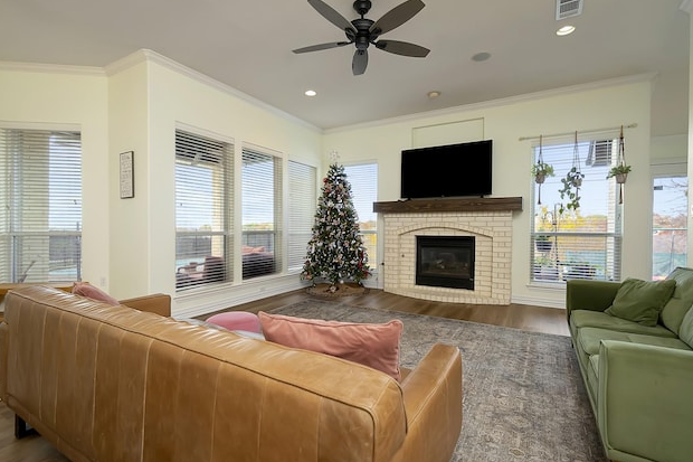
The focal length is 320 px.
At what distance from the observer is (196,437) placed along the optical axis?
922 mm

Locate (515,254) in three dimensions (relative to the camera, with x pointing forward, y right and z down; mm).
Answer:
(4837, 2576, 357)

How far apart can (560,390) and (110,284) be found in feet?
15.7

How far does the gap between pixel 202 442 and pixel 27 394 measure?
52.5 inches

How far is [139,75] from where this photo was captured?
3.59m

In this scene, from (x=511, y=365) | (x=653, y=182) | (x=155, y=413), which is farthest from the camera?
(x=653, y=182)

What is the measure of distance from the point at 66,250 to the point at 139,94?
2.14m

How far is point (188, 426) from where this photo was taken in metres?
0.94

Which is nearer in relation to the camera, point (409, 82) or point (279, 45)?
point (279, 45)

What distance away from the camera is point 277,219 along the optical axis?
5476 mm

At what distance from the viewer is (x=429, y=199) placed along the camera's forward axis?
17.7ft

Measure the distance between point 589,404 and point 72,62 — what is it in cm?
600

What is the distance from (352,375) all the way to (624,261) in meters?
5.00

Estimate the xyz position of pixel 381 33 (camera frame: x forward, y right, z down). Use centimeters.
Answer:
(269, 30, -168)

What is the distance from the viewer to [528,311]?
4.35 meters

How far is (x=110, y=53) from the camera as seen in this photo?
3505 mm

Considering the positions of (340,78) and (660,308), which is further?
(340,78)

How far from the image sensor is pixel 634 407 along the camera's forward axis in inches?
55.6

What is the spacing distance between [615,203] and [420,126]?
3015 mm

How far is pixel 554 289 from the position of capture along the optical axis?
4587 millimetres

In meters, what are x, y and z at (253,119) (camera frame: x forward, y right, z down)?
(4.87, -1.45, -1.73)

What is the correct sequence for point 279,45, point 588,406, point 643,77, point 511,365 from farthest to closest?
point 643,77
point 279,45
point 511,365
point 588,406

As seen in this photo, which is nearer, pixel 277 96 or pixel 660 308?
pixel 660 308
